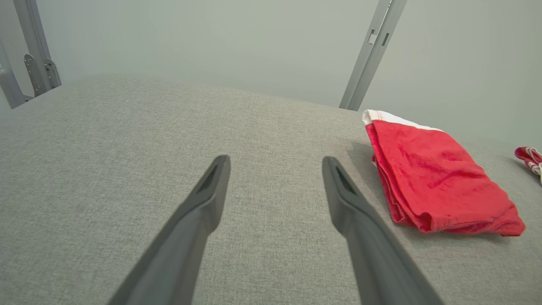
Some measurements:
nearer to lens (the surface at column 437, row 24 / the surface at column 402, row 92) ... The surface at column 437, row 24
closer to viewer the surface at column 270, row 213 vs the surface at column 482, row 124 ... The surface at column 270, row 213
the surface at column 403, row 233 depth estimate ... 231 millimeters
